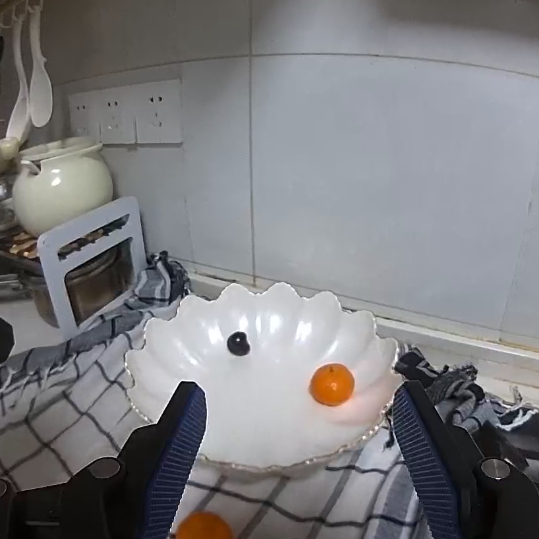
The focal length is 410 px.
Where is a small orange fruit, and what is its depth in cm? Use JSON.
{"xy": [331, 386], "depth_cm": 41.0}
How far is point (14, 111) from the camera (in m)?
0.486
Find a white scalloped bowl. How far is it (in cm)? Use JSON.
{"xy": [265, 422], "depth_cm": 40.1}
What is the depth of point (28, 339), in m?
0.512
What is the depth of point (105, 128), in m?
0.557
